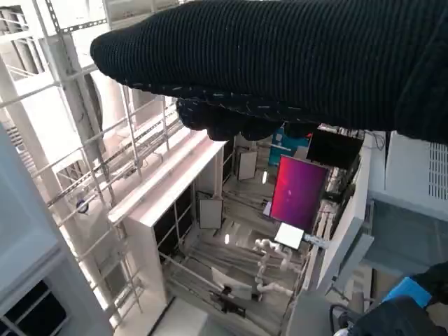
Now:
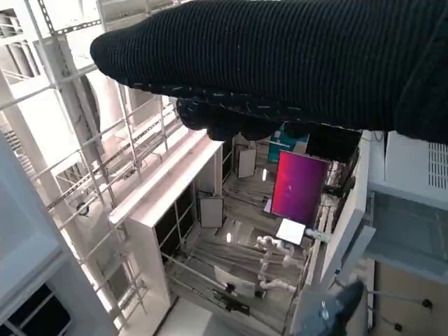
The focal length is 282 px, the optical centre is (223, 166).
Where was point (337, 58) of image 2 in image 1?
on the gripper
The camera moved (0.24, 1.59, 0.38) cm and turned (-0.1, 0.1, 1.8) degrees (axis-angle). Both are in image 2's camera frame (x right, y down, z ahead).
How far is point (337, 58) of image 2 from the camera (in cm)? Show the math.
Match in image 1: it moves with the camera, so can't triangulate
Estimated depth ≈ 5.9 cm
